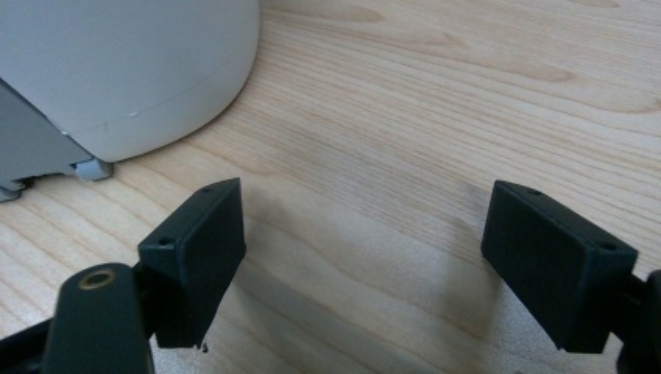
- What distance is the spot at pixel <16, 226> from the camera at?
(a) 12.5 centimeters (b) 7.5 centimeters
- a
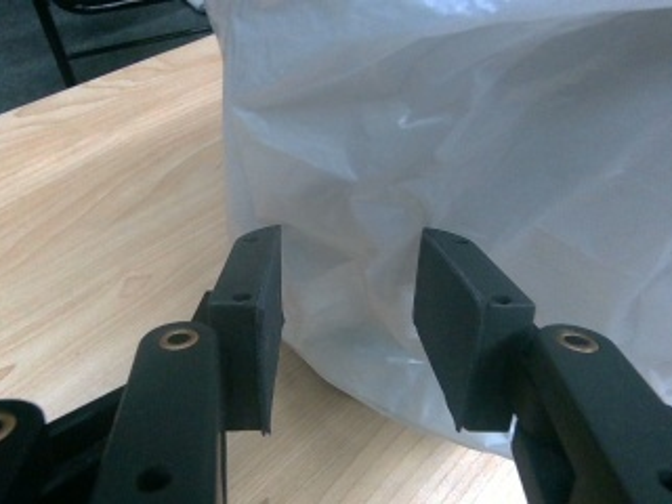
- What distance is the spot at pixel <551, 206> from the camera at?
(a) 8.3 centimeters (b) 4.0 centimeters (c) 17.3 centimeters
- a
